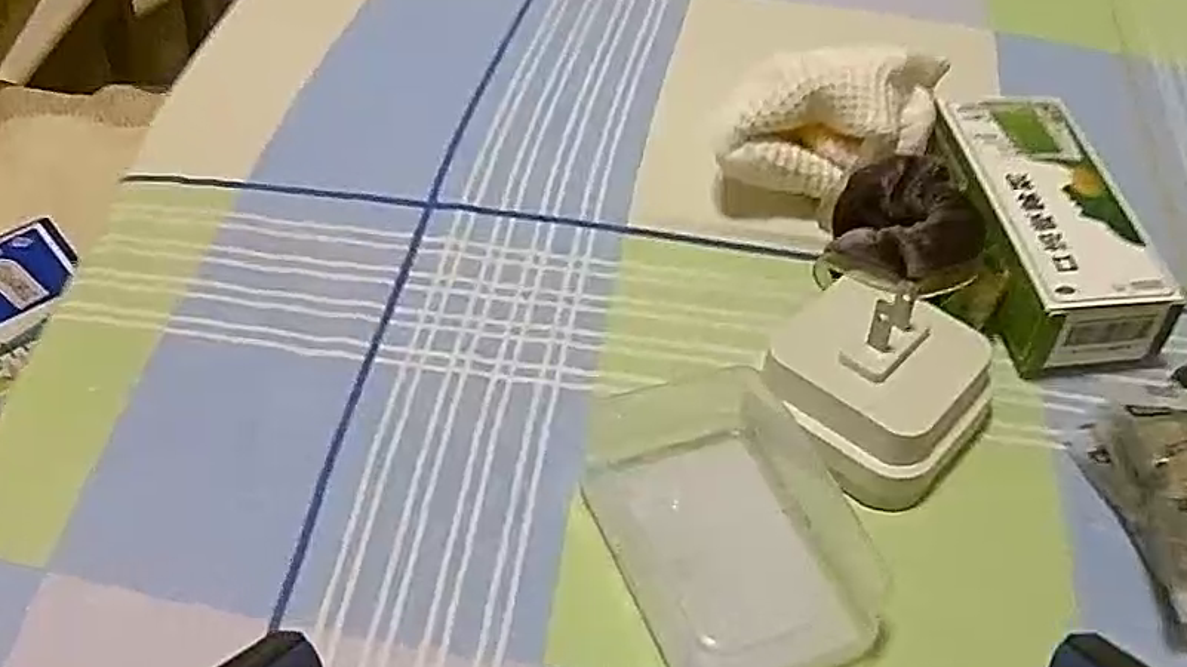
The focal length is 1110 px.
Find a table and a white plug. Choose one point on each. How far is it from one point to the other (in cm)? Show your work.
Table: at (452, 472), depth: about 31.4 cm
White plug: at (882, 397), depth: about 31.1 cm
Offset in the image plane: about 12.4 cm
Depth offset = 31.4 - 31.1 = 0.3 cm
Straight-line distance = sqrt(offset in the image plane^2 + depth offset^2) = sqrt(12.4^2 + 0.3^2) = 12.4 cm
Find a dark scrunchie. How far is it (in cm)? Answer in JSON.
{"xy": [897, 220], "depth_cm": 35.8}
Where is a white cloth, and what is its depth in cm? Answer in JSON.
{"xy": [823, 123], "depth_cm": 37.9}
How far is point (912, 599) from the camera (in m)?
0.298
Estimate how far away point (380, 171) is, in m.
0.400
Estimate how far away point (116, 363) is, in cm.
33.0
